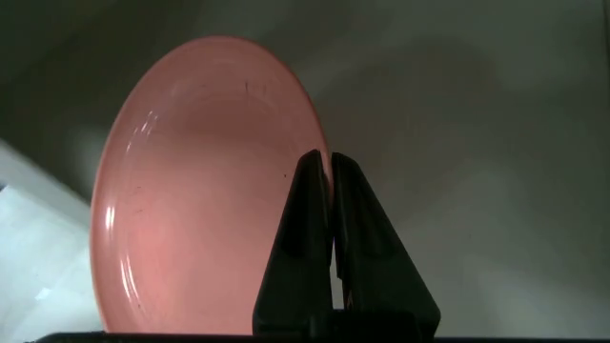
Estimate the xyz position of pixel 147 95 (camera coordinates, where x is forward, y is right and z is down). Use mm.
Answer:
(176, -89, -42)

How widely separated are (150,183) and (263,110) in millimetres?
89

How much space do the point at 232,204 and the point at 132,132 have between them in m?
0.076

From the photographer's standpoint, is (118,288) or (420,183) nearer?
(118,288)

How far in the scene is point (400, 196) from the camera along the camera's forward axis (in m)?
0.248

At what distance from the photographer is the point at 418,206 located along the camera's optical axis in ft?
0.796

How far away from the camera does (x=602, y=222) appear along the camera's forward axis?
0.214 meters

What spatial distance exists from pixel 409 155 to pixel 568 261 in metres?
0.126

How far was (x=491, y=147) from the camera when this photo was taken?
0.258 meters

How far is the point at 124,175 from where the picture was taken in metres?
0.187

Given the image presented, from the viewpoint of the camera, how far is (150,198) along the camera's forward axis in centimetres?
18.6

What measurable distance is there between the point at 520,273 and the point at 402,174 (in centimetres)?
10.5

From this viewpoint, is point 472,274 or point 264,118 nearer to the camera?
point 264,118

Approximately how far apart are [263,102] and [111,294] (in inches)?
5.56

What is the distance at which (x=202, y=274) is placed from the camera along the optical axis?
16.8 centimetres

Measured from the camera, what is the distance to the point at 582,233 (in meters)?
0.212

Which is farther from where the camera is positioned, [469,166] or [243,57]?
[469,166]

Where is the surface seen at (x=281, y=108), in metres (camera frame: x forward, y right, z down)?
(0.143, -0.010, -0.029)

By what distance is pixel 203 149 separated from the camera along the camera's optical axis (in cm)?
17.3

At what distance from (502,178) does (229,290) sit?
0.219 meters

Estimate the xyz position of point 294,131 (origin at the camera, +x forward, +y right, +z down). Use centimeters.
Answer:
(14.0, -0.4, -1.8)
